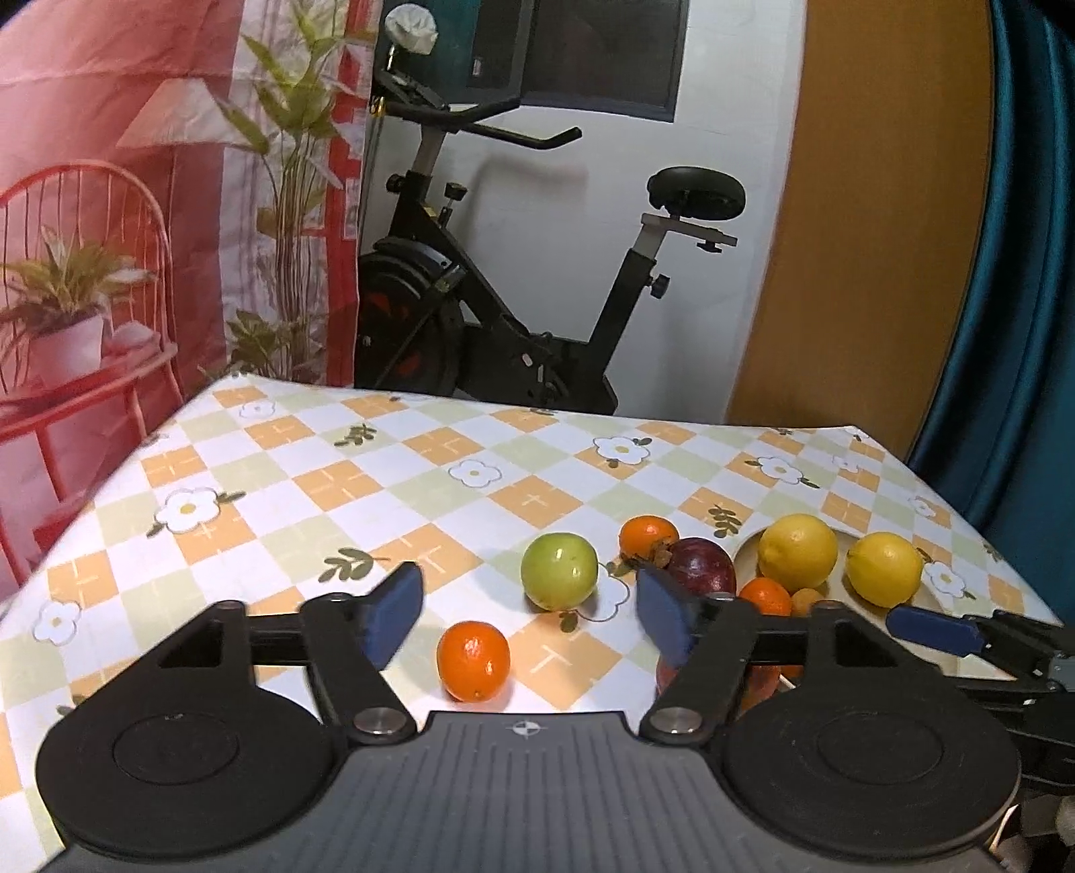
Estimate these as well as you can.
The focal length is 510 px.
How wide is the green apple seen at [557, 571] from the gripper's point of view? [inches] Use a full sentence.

The physical width of the green apple seen at [557, 571] comes out to 1.8 in.

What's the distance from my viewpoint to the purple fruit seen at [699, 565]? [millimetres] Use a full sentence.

The range from the camera to the purple fruit seen at [699, 565] is 267 mm.

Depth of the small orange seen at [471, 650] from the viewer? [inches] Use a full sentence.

The small orange seen at [471, 650] appears at a camera distance of 8.9 in.

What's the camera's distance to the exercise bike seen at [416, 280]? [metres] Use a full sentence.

Looking through the camera, the exercise bike seen at [416, 280] is about 1.154 m away.

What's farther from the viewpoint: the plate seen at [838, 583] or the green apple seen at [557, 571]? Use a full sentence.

Comparing the green apple seen at [557, 571] and the plate seen at [838, 583], the more distant object is the plate.

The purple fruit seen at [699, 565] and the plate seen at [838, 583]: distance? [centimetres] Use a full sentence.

The vector from the purple fruit seen at [699, 565] to the plate seen at [838, 583] has a length of 16.8 cm.

